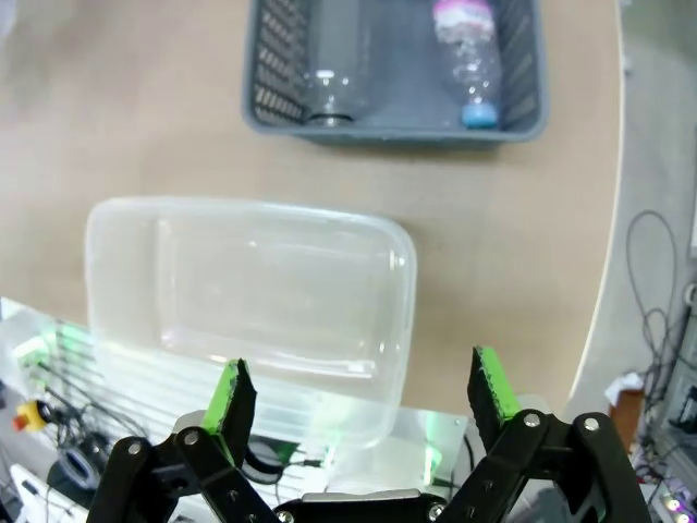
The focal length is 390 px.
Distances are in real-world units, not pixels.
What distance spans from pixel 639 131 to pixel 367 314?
1249mm

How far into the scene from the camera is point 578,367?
37.6 centimetres

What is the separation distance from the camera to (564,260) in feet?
1.190

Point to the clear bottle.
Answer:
[332, 49]

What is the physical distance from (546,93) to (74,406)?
0.969 metres

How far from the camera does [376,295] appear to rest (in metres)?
0.402

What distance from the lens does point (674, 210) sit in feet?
3.413

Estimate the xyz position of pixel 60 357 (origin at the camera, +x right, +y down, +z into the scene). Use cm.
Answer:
(-62.1, 18.9, 67.8)

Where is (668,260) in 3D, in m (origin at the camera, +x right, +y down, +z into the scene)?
(1.121, -0.032, 1.074)

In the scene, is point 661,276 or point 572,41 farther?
point 661,276

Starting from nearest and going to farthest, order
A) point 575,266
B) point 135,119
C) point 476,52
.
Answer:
point 476,52
point 575,266
point 135,119

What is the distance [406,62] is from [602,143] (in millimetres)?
219

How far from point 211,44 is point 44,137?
1.049ft

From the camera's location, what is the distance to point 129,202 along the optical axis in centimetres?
34.2

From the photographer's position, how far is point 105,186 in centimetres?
44.3

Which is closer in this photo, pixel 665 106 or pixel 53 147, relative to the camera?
pixel 53 147

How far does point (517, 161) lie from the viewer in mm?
357

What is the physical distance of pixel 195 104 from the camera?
40.4 cm
